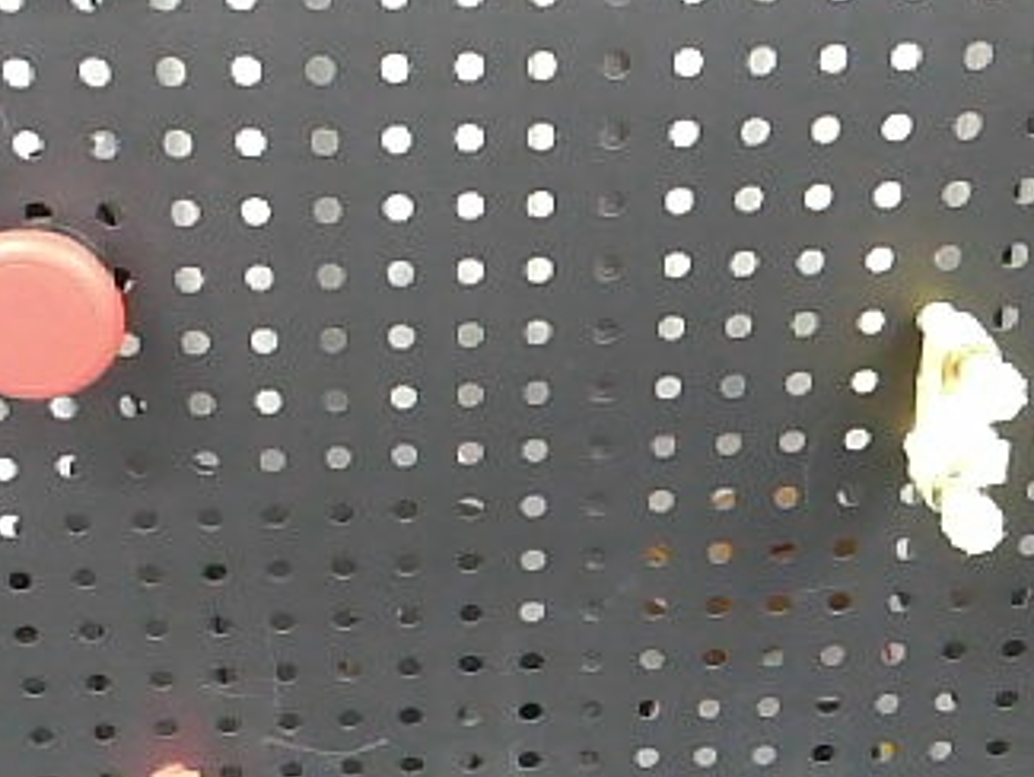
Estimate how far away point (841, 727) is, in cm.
41.8
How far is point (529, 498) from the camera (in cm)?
38.5
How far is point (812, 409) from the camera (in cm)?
37.7
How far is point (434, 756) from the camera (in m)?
0.418
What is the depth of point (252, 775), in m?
0.416
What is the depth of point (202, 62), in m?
0.330
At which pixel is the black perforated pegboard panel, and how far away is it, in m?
(526, 128), 0.342 m
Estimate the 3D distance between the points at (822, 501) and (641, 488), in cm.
4.6
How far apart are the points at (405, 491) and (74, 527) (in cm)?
8.0
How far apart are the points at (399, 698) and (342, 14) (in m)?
0.177
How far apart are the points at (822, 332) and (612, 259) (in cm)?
5.3
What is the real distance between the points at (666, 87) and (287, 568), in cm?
14.8
